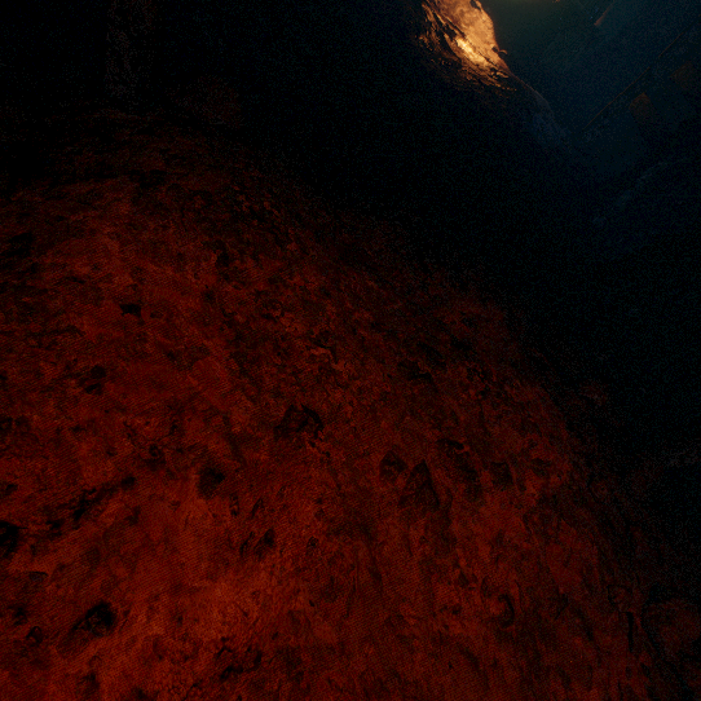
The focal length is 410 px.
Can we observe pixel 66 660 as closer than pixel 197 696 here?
Yes

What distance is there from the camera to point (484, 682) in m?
1.74

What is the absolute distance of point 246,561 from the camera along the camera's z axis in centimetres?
154

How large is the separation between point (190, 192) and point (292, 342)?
93cm

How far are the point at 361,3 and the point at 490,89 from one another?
2.12m

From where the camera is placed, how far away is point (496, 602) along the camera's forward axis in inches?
77.4

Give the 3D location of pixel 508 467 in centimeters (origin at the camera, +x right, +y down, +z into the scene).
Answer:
(88, 66, 232)

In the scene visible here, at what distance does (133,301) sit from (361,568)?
151cm

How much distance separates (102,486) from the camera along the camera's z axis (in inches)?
56.4

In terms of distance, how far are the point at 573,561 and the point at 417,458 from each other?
3.51ft

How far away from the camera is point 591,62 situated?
30.4 ft

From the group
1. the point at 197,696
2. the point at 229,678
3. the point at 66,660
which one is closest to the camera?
the point at 66,660

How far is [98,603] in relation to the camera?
48.6 inches

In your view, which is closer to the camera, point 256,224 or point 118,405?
point 118,405

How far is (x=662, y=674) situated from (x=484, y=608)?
125 cm

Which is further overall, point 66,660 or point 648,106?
point 648,106

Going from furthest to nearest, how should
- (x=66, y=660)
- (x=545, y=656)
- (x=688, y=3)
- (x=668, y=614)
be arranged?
1. (x=688, y=3)
2. (x=668, y=614)
3. (x=545, y=656)
4. (x=66, y=660)

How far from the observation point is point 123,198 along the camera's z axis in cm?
198

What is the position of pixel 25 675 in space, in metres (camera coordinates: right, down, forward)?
(-0.89, 0.89, 1.05)

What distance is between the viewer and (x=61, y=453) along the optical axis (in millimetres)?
1419

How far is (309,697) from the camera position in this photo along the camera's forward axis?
4.63 ft

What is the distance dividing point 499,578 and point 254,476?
1.34m

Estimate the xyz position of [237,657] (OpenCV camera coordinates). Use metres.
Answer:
(-0.39, 1.07, 1.37)
